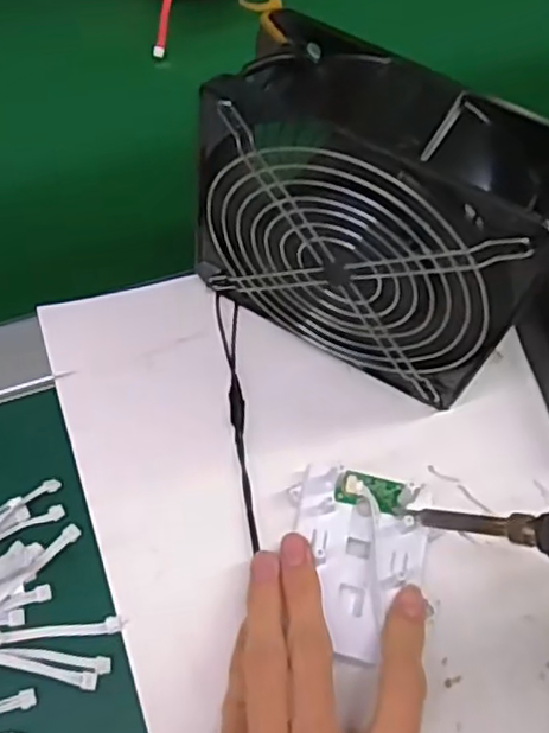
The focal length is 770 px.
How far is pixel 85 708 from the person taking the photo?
32.0 cm

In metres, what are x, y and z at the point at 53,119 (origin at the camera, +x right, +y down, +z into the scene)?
(-0.154, -0.173, 0.521)

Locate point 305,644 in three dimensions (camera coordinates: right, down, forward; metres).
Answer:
(0.012, 0.109, 0.313)

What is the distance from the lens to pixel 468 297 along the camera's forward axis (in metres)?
0.313

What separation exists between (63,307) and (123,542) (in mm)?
127

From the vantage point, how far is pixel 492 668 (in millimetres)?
346

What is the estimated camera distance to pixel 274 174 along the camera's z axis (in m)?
0.312

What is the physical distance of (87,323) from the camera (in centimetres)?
40.2

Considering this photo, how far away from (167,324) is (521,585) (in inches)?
8.43

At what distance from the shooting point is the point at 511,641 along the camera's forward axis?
13.93 inches

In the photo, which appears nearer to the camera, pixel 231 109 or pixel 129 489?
pixel 231 109

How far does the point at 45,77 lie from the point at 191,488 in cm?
32.1

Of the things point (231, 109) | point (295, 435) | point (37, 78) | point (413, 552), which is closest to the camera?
point (231, 109)

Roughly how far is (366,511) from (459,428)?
0.073m

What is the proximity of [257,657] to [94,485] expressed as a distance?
0.112 metres

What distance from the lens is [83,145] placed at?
0.534m

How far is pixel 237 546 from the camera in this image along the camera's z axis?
1.173 ft

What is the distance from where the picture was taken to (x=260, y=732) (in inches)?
11.38

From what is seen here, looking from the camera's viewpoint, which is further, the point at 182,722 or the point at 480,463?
the point at 480,463

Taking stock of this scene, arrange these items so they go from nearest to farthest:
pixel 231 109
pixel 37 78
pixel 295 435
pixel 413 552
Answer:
pixel 231 109
pixel 413 552
pixel 295 435
pixel 37 78

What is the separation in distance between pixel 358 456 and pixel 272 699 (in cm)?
12.8

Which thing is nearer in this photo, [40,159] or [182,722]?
[182,722]

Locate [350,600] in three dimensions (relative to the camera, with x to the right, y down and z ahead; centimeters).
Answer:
(3.2, 10.1, 34.2)
